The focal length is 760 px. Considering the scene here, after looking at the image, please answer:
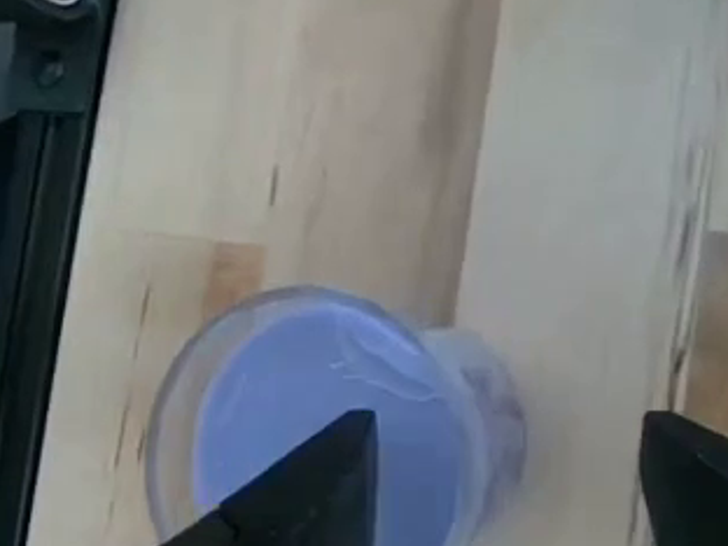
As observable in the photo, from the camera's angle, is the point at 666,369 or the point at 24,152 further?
the point at 24,152

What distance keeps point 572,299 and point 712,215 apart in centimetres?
2.9

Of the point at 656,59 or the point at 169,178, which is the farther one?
the point at 169,178

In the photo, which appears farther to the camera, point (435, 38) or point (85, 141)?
point (85, 141)

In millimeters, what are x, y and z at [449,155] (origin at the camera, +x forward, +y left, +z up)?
(151, -17, 23)

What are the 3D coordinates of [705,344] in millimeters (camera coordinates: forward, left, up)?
(127, -60, -13)

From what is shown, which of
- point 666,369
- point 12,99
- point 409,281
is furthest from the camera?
point 12,99

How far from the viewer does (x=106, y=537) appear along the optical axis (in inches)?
6.86

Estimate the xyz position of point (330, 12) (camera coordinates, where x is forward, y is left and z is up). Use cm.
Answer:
(16.7, 0.7, 5.6)

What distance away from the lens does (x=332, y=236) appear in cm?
16.0

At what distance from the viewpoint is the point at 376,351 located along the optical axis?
0.115m

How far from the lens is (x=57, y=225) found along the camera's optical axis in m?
0.191

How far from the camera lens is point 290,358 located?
120 mm

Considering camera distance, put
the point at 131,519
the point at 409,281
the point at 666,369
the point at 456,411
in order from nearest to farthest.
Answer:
the point at 456,411 < the point at 666,369 < the point at 409,281 < the point at 131,519

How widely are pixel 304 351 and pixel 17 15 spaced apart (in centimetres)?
11.2

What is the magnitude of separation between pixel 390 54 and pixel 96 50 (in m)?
0.075

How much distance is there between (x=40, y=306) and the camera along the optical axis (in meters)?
0.190

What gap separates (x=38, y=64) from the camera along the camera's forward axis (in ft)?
0.631

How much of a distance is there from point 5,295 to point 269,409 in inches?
4.09

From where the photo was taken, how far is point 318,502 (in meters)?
0.074

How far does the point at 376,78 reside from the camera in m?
0.160

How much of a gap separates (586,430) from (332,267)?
0.200ft

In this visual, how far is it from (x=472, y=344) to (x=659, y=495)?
5.4cm
